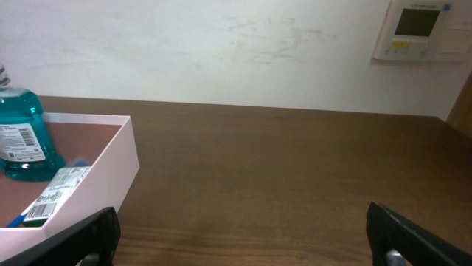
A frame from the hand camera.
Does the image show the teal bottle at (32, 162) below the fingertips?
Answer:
No.
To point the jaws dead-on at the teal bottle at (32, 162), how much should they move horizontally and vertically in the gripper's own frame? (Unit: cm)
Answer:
Left 27.8 cm; down 10.1 cm.
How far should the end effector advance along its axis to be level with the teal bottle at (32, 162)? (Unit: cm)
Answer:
20.4 cm.
